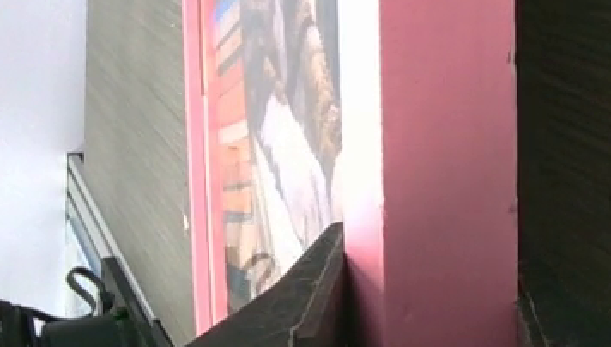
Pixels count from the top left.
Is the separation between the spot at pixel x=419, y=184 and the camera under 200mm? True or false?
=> True.
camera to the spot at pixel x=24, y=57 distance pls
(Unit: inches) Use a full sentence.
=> The spot at pixel x=24, y=57 sits 31.7in from the camera.
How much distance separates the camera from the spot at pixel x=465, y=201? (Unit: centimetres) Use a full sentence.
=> Seen from the camera, the spot at pixel x=465, y=201 lies at a depth of 10.8cm.
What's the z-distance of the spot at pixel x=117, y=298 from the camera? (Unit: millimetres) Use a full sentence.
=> The distance between the lens and the spot at pixel x=117, y=298 is 649mm.
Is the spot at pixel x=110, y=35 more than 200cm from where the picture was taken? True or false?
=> False.
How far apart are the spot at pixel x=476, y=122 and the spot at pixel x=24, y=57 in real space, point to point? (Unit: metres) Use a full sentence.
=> The spot at pixel x=476, y=122 and the spot at pixel x=24, y=57 are 0.768m apart.
